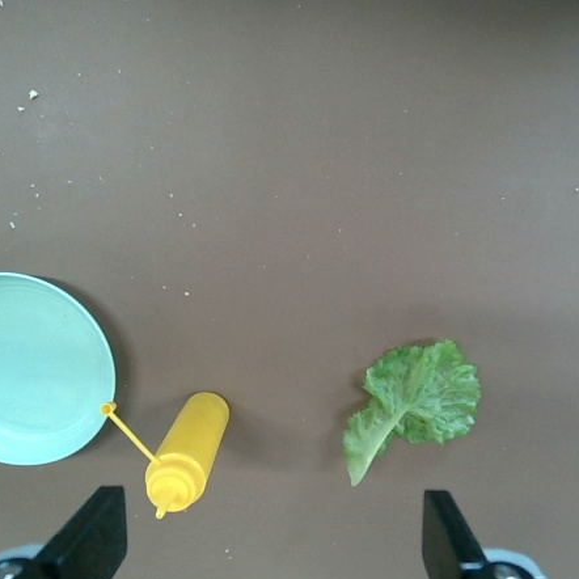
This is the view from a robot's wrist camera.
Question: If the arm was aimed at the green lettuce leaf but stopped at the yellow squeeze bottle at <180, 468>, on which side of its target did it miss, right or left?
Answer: left

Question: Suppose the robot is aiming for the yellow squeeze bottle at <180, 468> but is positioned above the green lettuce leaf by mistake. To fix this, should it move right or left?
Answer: left

